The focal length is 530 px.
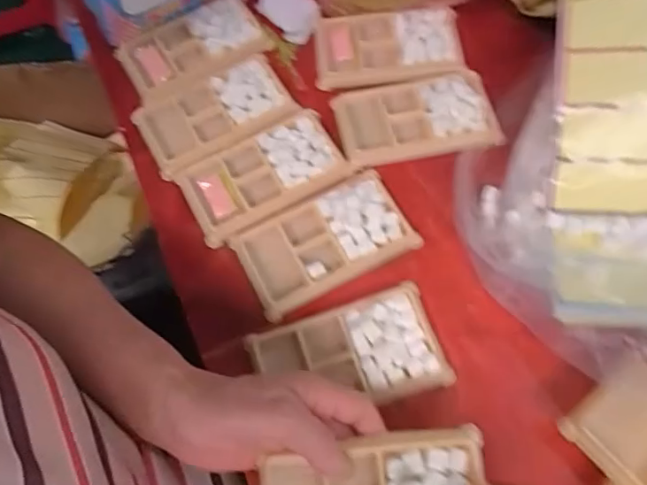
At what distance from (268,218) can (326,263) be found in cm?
6.5

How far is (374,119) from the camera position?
0.477 metres

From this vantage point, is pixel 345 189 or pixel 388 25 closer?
pixel 345 189

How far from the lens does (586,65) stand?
394mm

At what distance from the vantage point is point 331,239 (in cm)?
43.2

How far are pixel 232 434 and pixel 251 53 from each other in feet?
1.166

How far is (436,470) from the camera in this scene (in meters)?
0.319

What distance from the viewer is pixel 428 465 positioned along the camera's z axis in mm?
320

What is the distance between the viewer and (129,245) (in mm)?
851

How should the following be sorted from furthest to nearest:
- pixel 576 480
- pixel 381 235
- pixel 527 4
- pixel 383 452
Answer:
pixel 527 4 → pixel 381 235 → pixel 576 480 → pixel 383 452

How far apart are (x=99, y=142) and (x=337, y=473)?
1.049 metres

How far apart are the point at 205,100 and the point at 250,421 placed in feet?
1.038

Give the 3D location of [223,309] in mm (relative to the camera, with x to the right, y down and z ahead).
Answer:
(-81, 54, 431)

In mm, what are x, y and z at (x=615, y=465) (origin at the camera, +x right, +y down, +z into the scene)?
(184, 140, 334)

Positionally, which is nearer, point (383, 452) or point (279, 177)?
point (383, 452)

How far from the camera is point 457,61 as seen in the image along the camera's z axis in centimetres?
50.1

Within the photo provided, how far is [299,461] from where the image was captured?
0.329 m

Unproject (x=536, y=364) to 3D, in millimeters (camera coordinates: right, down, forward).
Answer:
(154, 88, 383)

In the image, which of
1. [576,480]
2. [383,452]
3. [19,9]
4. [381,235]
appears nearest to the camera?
[383,452]

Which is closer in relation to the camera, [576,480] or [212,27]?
[576,480]

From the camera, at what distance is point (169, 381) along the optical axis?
1.006 ft

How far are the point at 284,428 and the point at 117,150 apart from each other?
3.280 ft
